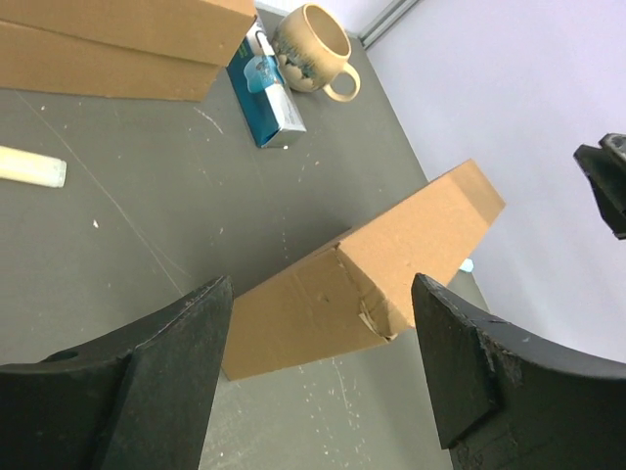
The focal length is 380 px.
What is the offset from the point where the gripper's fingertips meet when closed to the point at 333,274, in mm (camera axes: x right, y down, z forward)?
(8, 3, 67)

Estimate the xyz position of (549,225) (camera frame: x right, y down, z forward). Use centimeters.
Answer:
(40.6, -1.8, 66.6)

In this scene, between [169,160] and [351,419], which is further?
[351,419]

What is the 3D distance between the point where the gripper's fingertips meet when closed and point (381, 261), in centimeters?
8.0

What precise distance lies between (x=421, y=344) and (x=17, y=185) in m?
0.305

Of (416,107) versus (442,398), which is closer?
(442,398)

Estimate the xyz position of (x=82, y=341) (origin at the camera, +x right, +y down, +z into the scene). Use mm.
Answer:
(-168, 75, 271)

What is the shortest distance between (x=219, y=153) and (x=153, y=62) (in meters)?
0.110

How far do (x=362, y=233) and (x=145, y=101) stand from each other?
28.4cm

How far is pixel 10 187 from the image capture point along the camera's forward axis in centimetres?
27.6

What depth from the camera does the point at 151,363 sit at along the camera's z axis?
0.082 meters

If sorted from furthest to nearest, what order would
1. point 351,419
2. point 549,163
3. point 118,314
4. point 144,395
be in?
point 549,163 > point 351,419 > point 118,314 > point 144,395

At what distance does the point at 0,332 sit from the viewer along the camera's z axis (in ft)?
0.798

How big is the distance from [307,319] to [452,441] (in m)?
0.146

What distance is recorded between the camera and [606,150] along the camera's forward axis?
0.290 m

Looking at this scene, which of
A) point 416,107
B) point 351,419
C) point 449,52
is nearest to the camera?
point 351,419

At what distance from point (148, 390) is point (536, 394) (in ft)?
0.245

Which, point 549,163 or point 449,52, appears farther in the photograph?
point 449,52

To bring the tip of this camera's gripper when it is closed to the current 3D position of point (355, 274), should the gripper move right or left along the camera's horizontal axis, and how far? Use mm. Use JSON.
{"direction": "right", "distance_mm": 20}

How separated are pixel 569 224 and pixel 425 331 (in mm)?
651

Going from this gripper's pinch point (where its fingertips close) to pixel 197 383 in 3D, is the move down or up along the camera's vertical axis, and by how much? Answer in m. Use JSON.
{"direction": "down", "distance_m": 0.024}

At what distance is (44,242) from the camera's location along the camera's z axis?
0.911ft

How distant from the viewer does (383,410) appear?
43.7cm

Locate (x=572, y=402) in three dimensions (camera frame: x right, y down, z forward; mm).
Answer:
(36, 24, 54)

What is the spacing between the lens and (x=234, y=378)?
1.081 ft

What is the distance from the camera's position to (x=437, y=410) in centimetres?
11.7

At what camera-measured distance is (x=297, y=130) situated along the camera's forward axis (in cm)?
46.2
